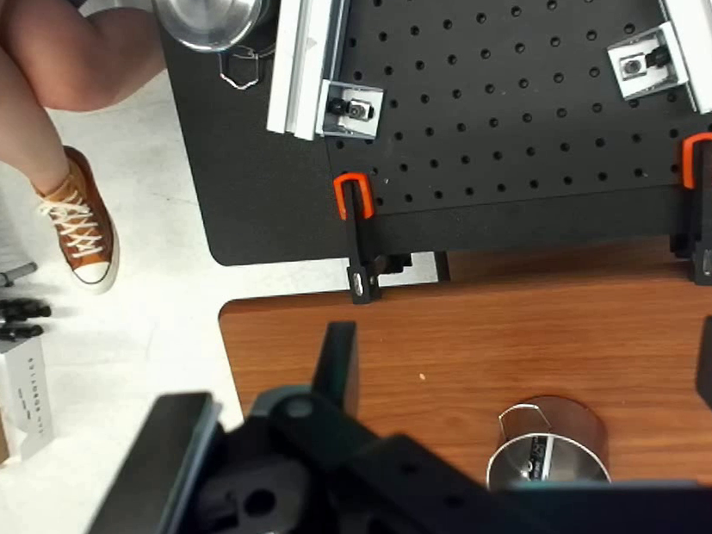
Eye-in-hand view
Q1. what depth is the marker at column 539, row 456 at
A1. 0.461 meters

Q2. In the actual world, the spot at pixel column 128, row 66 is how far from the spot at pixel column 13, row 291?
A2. 1.286 meters

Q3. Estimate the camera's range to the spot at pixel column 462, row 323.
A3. 0.531 meters

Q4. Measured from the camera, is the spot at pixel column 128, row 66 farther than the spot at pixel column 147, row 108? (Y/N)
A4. N

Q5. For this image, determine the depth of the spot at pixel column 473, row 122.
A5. 0.490 meters

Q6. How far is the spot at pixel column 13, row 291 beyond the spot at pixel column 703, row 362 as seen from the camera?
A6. 1.800 meters

